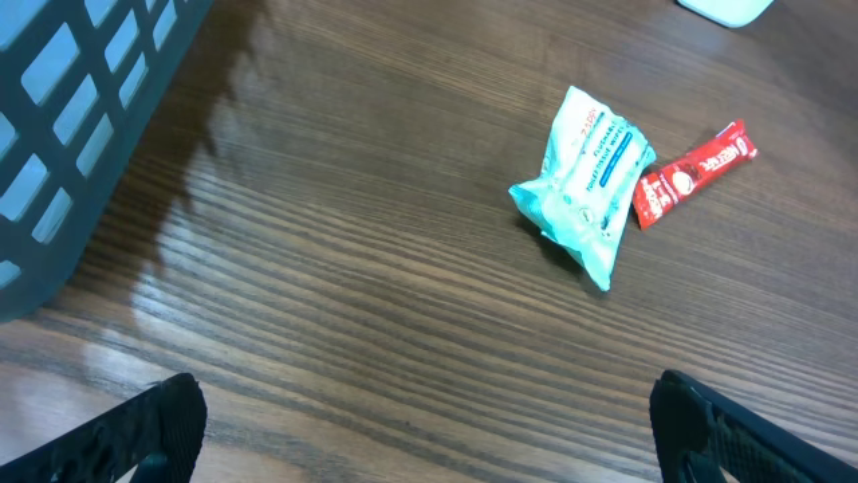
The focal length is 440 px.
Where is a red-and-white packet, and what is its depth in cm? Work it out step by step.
Location: (668, 185)
Edge pixels: (681, 157), (700, 187)
Apparent size = sqrt((700 - 681)**2 + (187 - 157)**2) = 36 px
Actual size ~ 2.6 cm
Depth = focal length * actual size / apparent size = 440 * 2.6 / 36 = 31.8 cm
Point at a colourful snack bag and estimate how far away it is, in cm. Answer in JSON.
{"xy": [577, 200], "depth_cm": 25.8}
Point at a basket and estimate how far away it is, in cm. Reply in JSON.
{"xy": [90, 51], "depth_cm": 15.2}
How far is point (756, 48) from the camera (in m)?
0.441
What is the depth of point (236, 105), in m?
0.262
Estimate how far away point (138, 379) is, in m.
0.194
